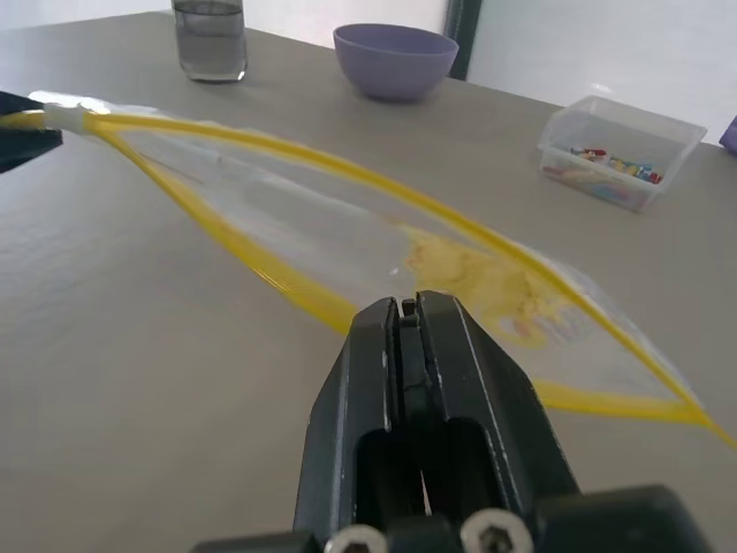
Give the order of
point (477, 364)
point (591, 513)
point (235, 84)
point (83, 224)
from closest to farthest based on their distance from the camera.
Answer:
point (591, 513), point (477, 364), point (83, 224), point (235, 84)

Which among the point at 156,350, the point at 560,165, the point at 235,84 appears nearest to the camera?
the point at 156,350

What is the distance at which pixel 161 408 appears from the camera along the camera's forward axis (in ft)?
0.57

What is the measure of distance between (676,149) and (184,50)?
0.49 meters

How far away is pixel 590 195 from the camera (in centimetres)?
36.8

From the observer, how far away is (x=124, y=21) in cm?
65.4

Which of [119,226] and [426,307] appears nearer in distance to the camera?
[426,307]

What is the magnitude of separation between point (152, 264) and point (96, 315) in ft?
0.14

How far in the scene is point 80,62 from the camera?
1.596 feet

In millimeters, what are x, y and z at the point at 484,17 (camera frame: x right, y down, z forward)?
(203, -435, 770)

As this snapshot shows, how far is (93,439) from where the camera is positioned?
16.0 cm

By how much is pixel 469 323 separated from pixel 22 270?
240 mm

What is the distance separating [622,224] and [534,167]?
9.6 centimetres

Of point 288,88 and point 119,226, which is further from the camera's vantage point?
point 288,88

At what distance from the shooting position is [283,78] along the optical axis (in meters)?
0.53

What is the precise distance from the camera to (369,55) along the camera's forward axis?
1.531ft

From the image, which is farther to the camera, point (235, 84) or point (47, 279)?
point (235, 84)

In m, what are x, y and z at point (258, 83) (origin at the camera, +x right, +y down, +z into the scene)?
(-0.119, -0.213, 0.507)

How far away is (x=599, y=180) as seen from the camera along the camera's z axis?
359mm

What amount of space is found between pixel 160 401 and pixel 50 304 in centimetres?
8.2

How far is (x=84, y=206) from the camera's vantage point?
27.3 centimetres

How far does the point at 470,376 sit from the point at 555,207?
312 millimetres

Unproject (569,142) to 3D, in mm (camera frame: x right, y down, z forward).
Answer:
(187, -120, 414)
